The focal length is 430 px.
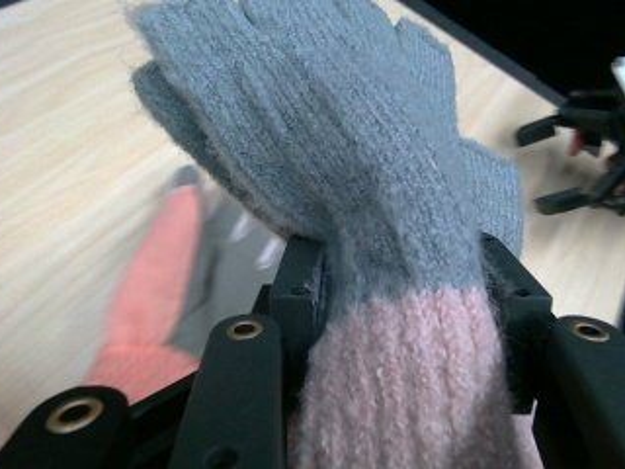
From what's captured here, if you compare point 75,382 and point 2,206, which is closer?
point 75,382

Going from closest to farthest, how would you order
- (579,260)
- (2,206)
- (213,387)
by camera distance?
(213,387), (2,206), (579,260)

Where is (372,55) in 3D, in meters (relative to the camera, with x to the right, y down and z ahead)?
(0.014, -0.042, 0.098)

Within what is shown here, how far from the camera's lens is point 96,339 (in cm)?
28.3

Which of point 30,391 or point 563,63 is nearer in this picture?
point 30,391

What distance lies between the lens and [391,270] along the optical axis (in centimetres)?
8.0

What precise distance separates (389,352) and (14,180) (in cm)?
34.4

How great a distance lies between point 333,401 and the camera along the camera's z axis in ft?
0.238

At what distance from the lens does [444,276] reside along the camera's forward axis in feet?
0.251

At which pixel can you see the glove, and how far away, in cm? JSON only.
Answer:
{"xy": [350, 167], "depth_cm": 8.6}

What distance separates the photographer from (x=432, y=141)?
3.47 inches

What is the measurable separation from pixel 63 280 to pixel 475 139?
38.5 centimetres

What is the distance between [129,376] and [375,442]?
23.4 centimetres

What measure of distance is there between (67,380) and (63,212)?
0.390 ft

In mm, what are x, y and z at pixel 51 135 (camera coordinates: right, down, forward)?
(-200, -76, 347)

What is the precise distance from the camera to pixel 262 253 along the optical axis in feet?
0.979

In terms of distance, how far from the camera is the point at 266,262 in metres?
0.296

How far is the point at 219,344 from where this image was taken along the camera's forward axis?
0.070m
